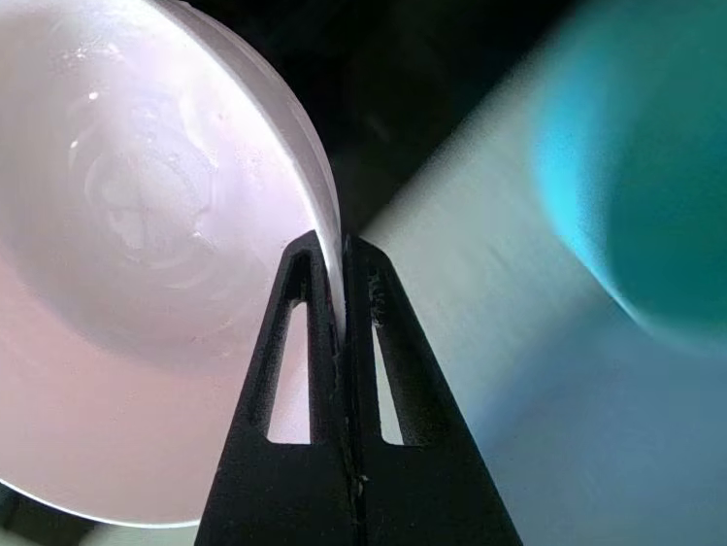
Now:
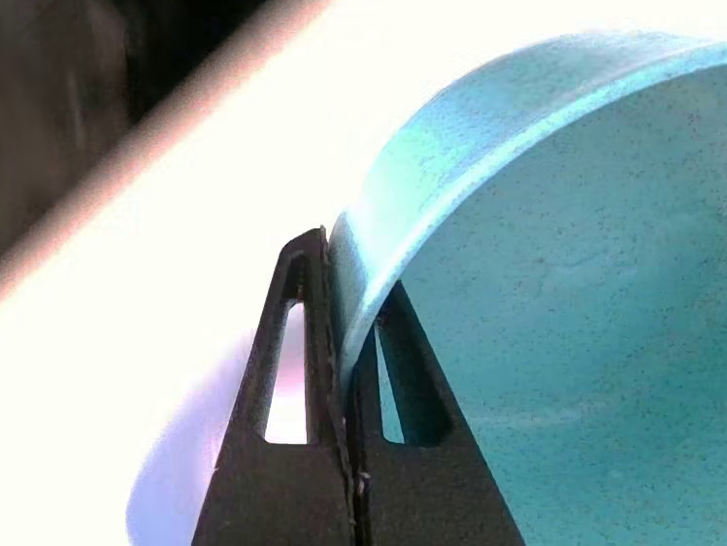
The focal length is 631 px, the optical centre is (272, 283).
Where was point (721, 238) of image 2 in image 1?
out of view
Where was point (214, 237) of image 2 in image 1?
[499, 208]
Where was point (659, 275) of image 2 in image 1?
out of view
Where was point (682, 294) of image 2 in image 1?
out of view
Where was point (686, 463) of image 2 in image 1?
out of view
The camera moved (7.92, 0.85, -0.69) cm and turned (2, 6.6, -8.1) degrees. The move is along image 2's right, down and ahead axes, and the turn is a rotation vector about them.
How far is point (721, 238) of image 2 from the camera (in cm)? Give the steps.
Same point in image 1: out of view, so can't triangulate
Estimated depth ≈ 15.2 cm
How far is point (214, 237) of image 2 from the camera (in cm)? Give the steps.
Same point in image 1: (499, 208)
Lens distortion: small
Corrected for the turn = (499, 208) rotated by (-2, -6.6, 8.1) degrees = (426, 259)
Disparity in x = 426 - 214 = 212 px
Pixels from centre = 426 - 272 = 154 px
Depth = (focal length · move right - pixels from centre · move ahead) / disparity = (631 · 7.92 - 154 · (-0.69)) / 212 = (4997.52 - (-106.26)) / 212 = 5103.78 / 212 = 24.1 cm
